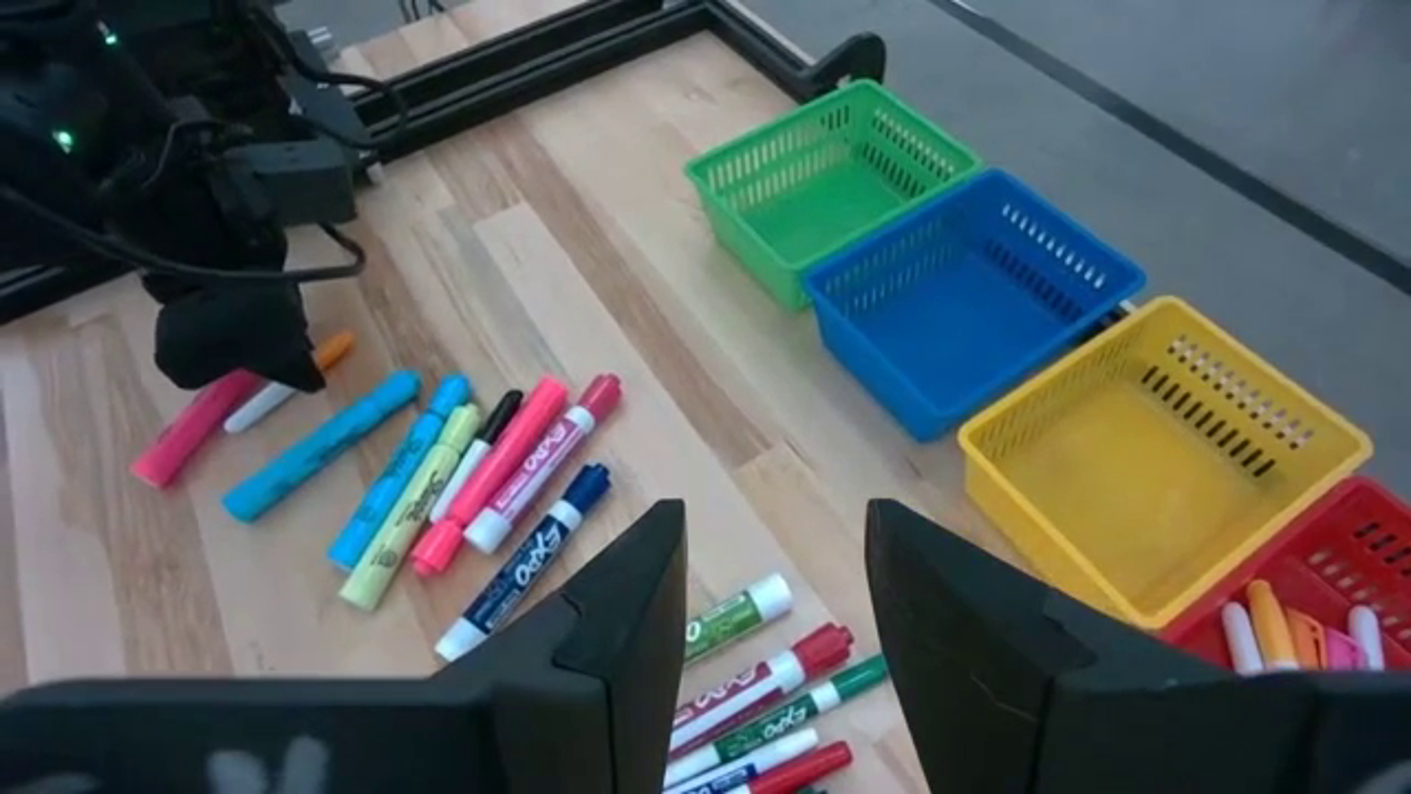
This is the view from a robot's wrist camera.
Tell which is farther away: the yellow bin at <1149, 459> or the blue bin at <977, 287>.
the blue bin
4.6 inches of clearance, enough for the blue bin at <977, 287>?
no
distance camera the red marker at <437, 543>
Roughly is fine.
14 inches
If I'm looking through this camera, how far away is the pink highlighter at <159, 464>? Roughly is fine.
16 inches
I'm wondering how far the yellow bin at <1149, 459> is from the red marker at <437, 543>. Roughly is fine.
15 inches
